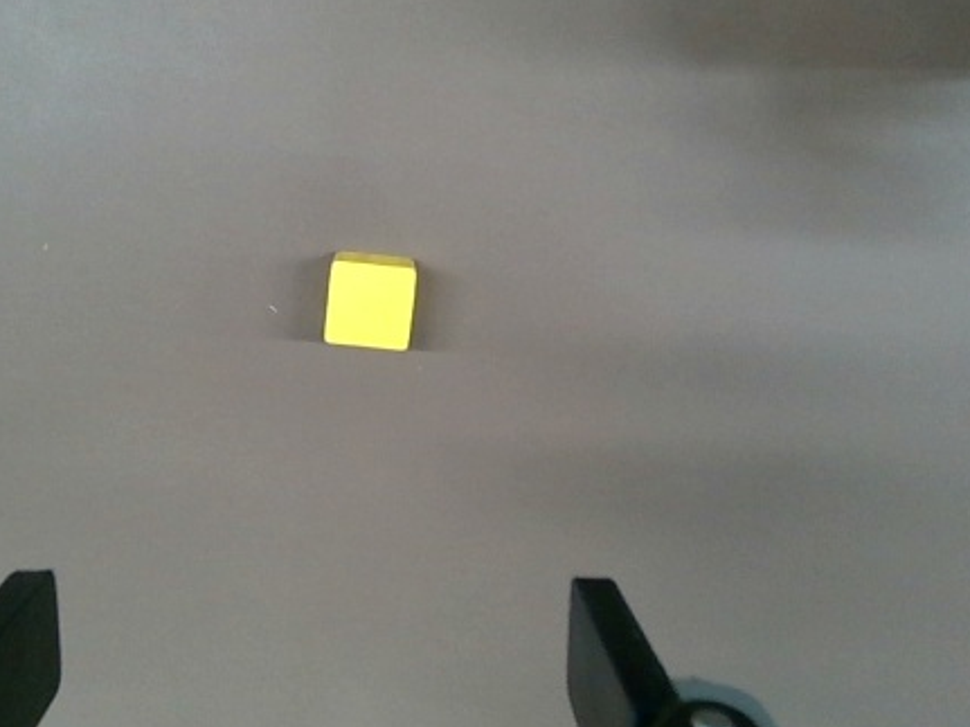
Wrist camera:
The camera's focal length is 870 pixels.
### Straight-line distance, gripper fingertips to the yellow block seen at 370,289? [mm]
Roughly 343 mm.

